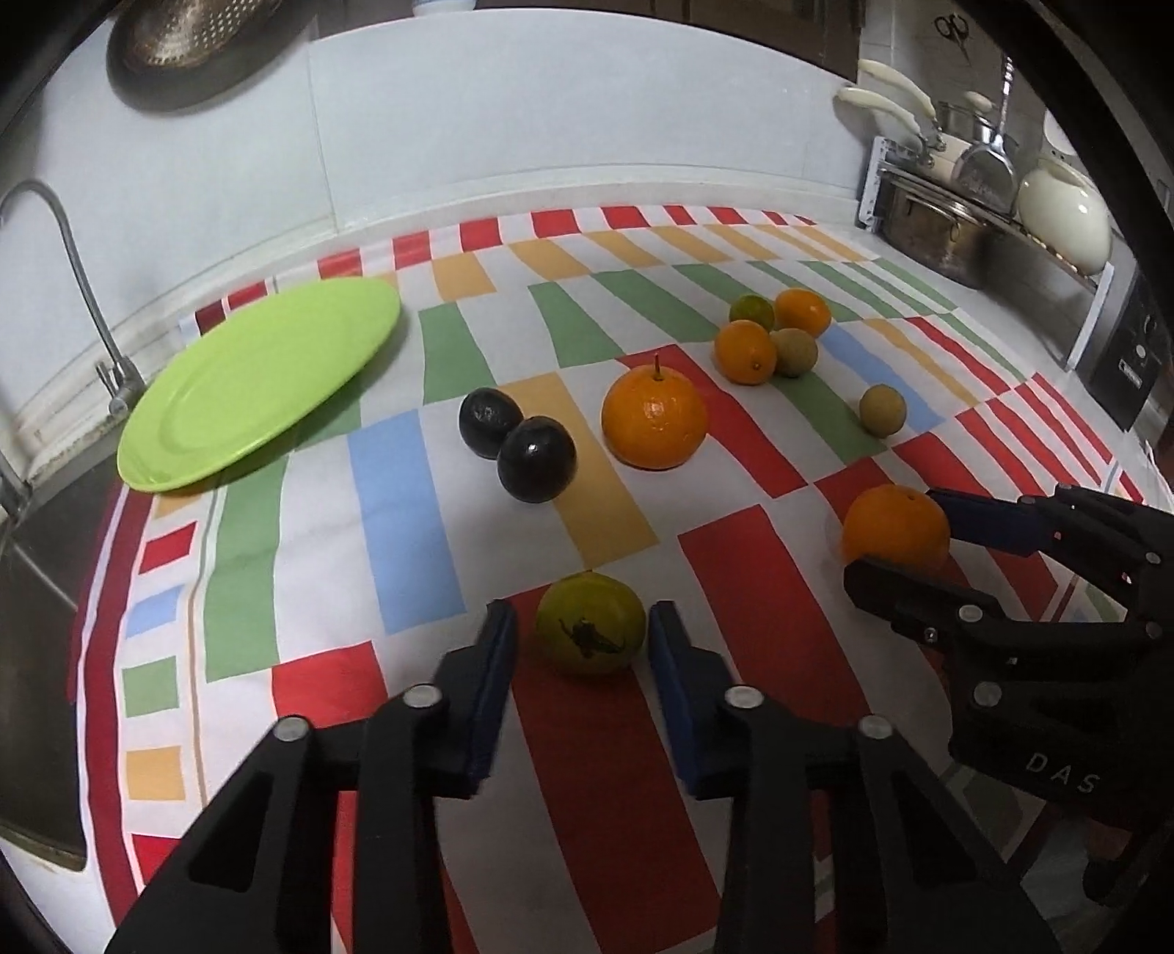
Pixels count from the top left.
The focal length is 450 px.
Tell which is farther away: the stemmed orange seen at (x=655, y=419) or the plate seen at (x=257, y=382). -> The plate.
gripper aperture needed for the green fruit seen at (x=591, y=622) in cm? -> Approximately 2.9 cm.
Of the two, the green fruit seen at (x=591, y=622) and the tan fruit seen at (x=795, y=353), which is closest to the camera? -> The green fruit.
